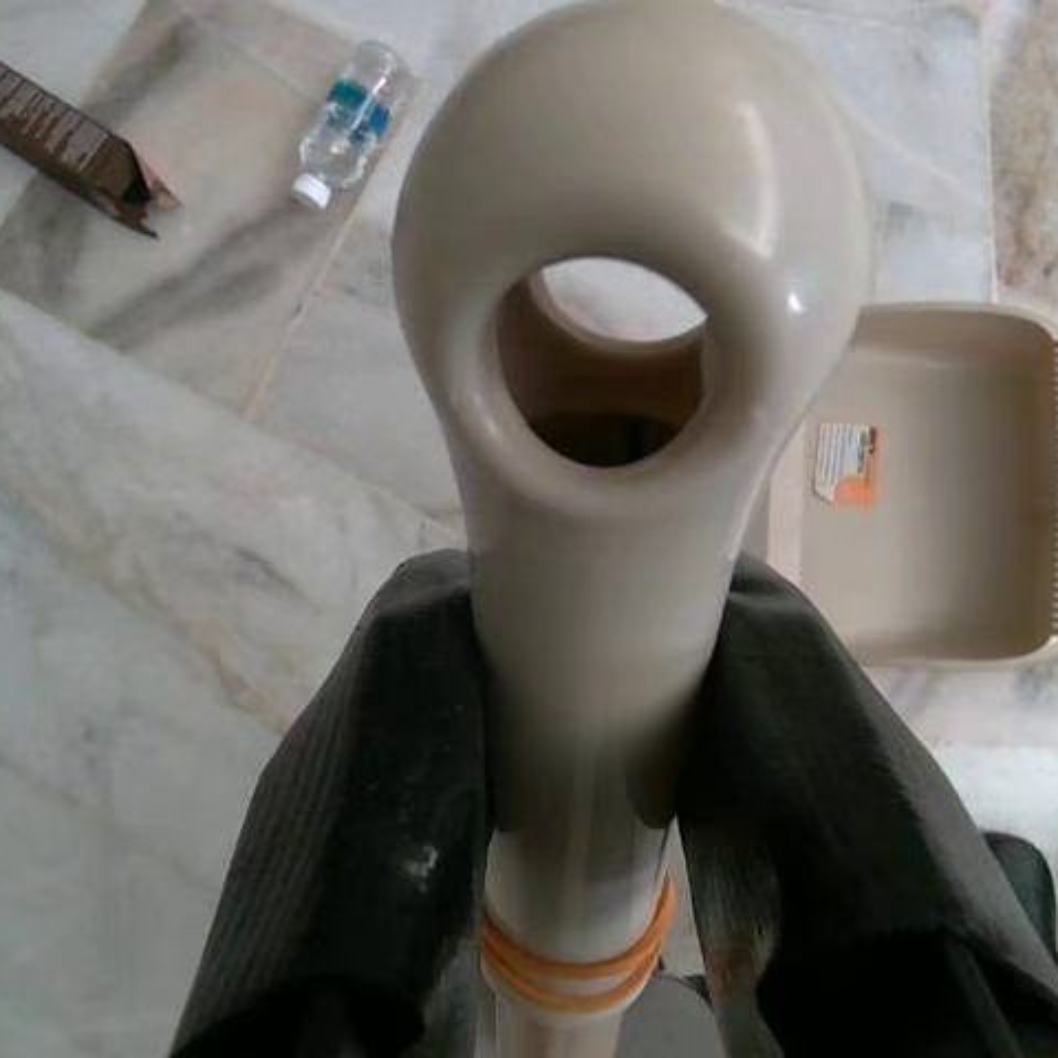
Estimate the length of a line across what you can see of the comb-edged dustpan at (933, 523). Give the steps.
Physical size ≈ 25.9 cm
Opposite edges: (930, 663), (939, 304)
Size in the image = √((939 − 930)² + (663 − 304)²) = 359 px
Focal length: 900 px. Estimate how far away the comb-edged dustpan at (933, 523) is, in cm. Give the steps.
Distance = focal length × physical size / size in the image = 900 × 25.9 / 359 = 64.9 cm
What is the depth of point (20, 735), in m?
0.674
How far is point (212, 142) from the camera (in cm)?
71.4
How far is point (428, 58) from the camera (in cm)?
71.9
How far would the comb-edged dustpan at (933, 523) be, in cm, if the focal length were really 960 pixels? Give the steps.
Distance = focal length × physical size / size in the image = 960 × 25.9 / 359 = 69.3 cm
